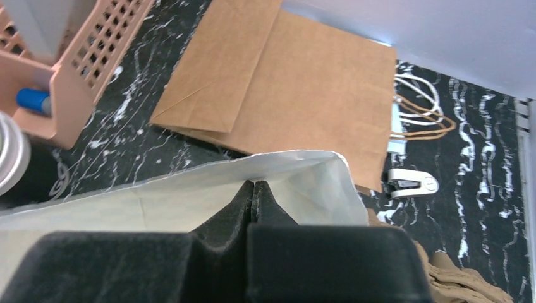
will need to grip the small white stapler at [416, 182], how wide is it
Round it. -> roughly 4 cm
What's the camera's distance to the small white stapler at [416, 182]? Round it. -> roughly 39 cm
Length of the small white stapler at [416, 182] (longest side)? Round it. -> roughly 6 cm
